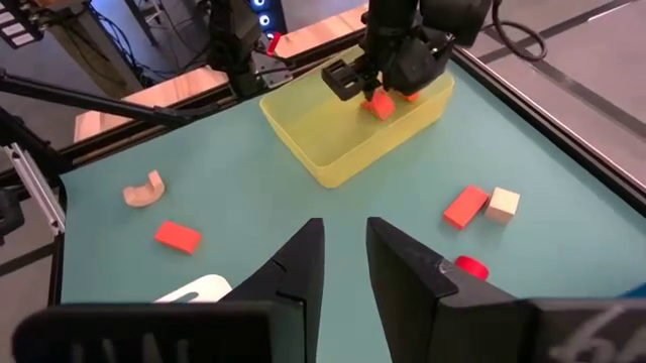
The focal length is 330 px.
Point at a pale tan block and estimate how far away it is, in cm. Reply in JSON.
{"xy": [503, 201], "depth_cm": 40.6}
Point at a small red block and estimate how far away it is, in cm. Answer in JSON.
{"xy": [174, 235], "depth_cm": 46.9}
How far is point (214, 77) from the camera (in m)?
0.693
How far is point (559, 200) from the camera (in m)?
0.425
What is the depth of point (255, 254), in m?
0.449
